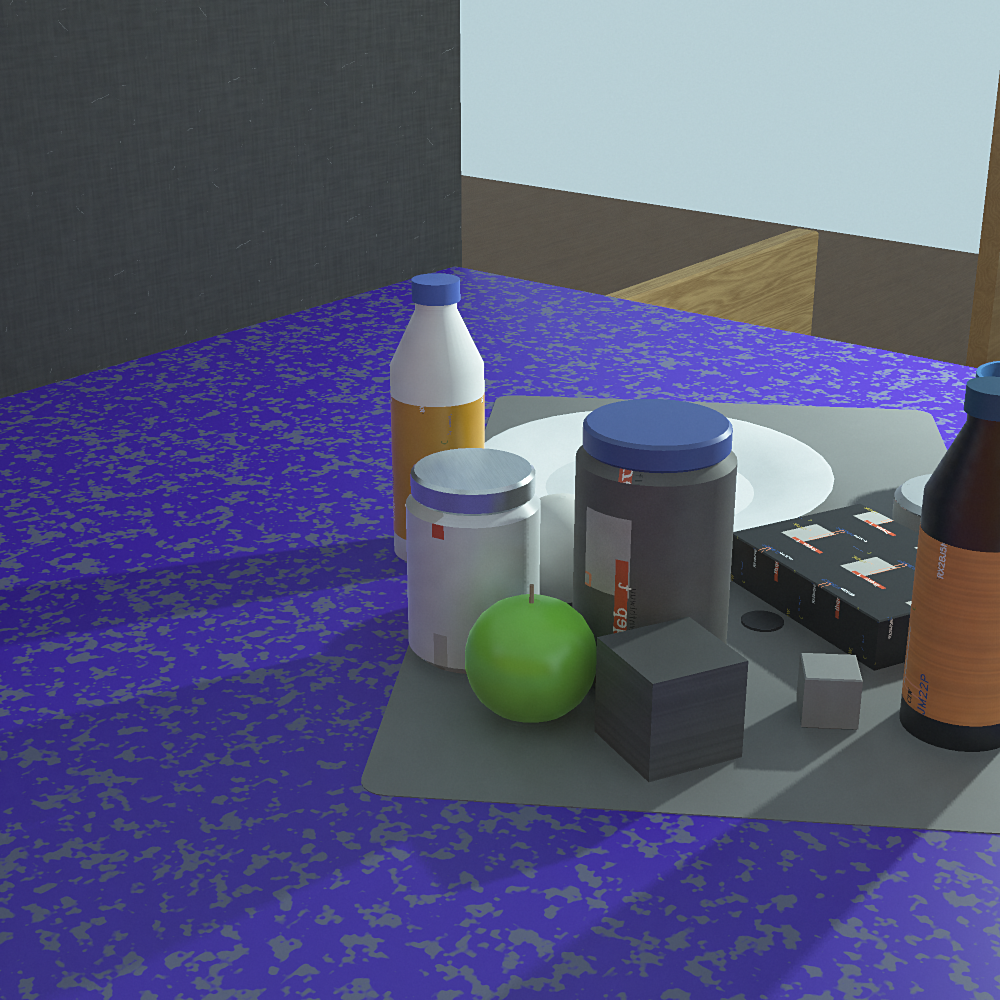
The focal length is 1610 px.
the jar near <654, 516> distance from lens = 82 centimetres
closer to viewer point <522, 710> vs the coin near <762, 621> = Point <522, 710>
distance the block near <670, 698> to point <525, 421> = 54 centimetres
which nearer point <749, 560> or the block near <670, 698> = The block near <670, 698>
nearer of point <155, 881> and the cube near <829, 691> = Point <155, 881>
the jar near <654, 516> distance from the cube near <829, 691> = 13 centimetres
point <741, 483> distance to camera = 115 centimetres
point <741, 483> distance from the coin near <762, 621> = 22 centimetres
